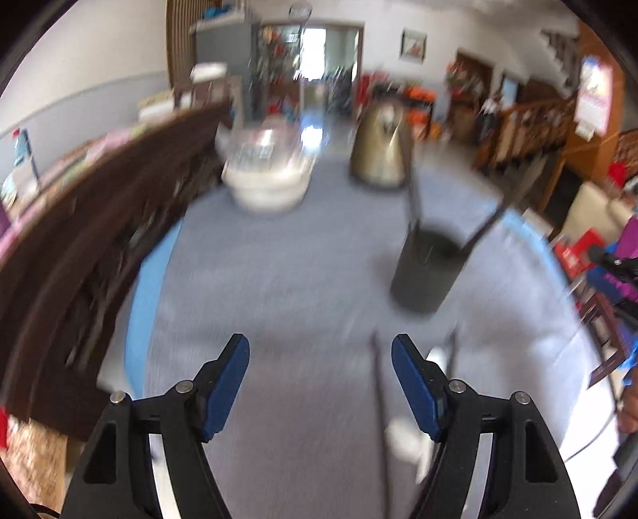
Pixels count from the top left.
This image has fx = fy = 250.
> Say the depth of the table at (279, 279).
Approx. 34.0 cm
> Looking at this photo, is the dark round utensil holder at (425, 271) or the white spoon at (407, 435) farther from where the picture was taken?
The dark round utensil holder
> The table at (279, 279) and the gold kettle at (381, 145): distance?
Approx. 37.8 cm
